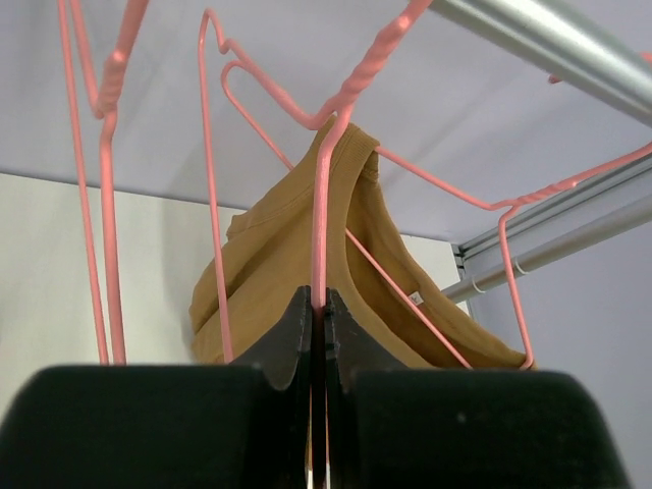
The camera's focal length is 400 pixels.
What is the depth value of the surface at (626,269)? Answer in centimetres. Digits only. 66.5
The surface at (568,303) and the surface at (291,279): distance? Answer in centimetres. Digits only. 62.2
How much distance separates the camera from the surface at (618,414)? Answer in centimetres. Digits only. 65.3
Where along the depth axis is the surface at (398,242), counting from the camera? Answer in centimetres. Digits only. 31.8
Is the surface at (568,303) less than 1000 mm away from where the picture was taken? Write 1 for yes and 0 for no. 1
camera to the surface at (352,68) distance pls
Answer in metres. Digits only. 0.414
